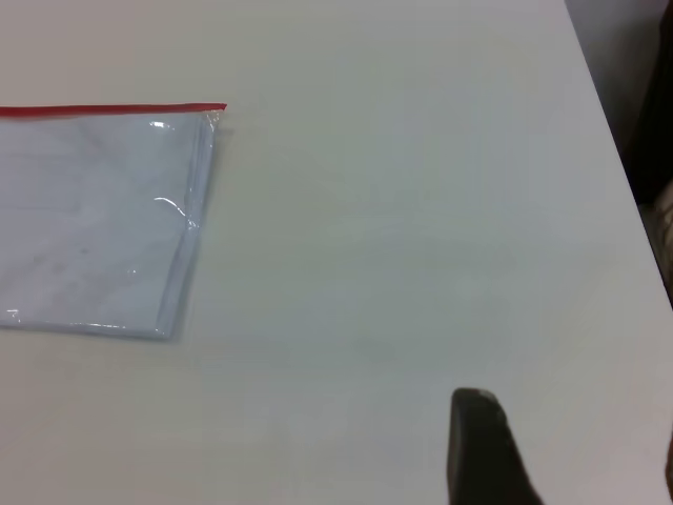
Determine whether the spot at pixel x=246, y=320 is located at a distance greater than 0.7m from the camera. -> nope
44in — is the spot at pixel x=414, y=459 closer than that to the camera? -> yep
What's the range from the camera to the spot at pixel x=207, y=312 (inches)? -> It's about 21in away.
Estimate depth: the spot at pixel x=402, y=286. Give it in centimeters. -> Around 53cm.
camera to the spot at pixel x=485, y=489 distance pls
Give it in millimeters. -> That's 87mm.
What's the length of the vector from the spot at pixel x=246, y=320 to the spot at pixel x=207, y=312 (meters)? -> Straight line: 0.03m.
